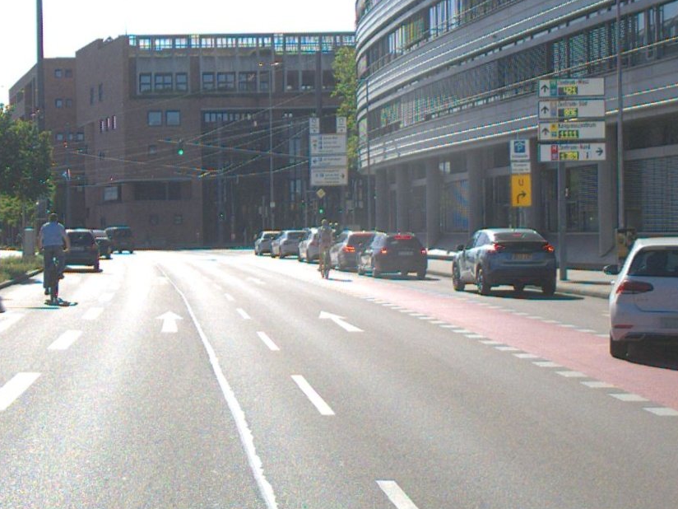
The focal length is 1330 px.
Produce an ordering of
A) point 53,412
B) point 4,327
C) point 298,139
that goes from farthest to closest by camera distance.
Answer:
point 298,139 > point 4,327 > point 53,412

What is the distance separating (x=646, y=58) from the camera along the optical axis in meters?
39.4

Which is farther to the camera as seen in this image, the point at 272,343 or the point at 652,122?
the point at 652,122

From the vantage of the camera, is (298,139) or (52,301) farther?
(298,139)

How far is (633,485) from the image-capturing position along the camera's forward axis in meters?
8.41

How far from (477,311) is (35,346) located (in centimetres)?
966

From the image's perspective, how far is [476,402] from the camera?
479 inches

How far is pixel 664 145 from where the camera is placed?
132ft

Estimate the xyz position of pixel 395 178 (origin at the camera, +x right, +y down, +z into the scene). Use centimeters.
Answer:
(332, -429, 7929)

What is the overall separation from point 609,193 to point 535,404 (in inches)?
1248

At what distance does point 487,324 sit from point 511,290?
35.1 ft

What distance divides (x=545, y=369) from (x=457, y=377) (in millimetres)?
1328

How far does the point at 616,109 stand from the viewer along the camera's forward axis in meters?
41.1

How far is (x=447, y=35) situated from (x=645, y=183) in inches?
629

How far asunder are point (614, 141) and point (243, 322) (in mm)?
24064

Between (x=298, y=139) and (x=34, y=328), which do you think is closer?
(x=34, y=328)

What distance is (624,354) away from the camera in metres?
16.6

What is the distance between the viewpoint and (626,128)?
1685 inches

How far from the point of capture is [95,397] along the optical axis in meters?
12.3

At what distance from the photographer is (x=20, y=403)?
38.5 feet

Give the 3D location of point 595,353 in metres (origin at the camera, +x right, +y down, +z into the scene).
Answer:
(3.12, 1.16, 16.67)

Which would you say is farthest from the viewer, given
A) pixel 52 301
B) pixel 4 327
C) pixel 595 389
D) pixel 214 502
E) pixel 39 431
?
pixel 52 301

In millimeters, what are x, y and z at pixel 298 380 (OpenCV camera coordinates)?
(-427, 1247, 13892)
